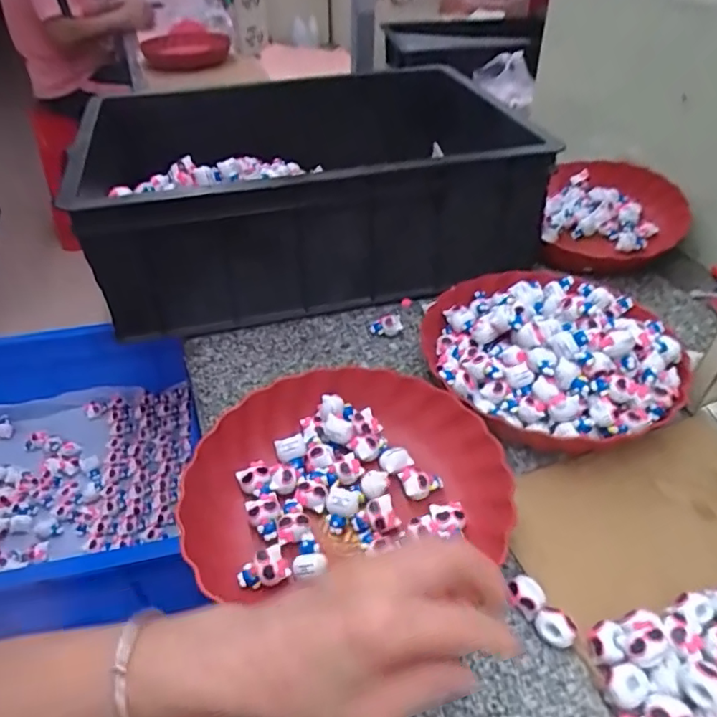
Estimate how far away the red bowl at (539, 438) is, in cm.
53.8
